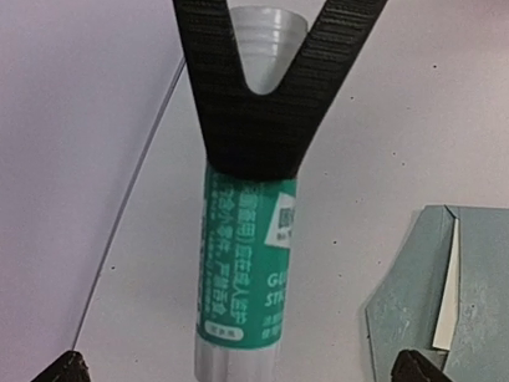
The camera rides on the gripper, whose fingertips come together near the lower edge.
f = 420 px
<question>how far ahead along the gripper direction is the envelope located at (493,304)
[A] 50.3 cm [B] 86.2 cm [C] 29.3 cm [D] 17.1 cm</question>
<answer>[D]</answer>
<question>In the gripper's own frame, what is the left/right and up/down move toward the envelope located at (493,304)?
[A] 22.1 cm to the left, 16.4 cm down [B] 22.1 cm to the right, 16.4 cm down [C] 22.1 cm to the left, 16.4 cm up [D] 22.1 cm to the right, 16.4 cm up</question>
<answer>[B]</answer>
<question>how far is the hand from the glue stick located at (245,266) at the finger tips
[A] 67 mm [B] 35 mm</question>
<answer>[B]</answer>
